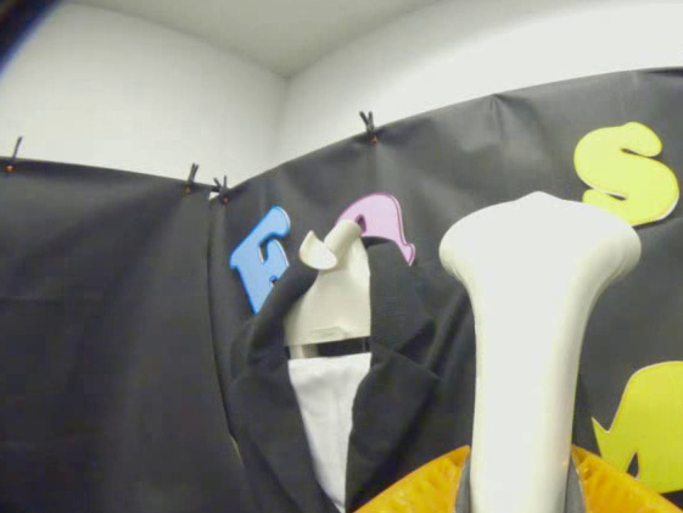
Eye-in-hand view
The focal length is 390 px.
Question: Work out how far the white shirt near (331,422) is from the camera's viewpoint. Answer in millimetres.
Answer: 331 mm.

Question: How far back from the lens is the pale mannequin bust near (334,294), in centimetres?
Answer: Maybe 37.7 cm.

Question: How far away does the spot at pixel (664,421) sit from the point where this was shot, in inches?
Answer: Close to 16.8 in.

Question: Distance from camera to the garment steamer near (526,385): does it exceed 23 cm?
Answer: No

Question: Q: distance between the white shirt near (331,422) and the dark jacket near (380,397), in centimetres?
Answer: Just about 8.0 cm.

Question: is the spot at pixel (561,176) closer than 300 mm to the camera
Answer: No

